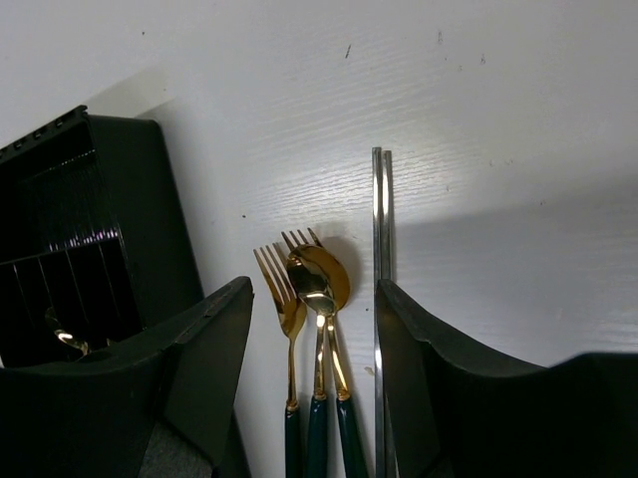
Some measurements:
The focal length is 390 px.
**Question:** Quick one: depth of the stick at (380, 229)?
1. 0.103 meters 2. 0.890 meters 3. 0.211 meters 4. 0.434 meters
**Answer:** 3

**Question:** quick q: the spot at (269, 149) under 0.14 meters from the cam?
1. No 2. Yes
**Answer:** 1

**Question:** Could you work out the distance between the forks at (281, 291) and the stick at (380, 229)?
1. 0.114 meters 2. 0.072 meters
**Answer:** 2

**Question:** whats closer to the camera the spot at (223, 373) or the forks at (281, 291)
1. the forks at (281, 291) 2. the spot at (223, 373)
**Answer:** 2

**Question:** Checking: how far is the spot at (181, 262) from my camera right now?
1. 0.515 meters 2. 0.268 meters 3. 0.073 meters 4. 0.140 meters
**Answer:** 2

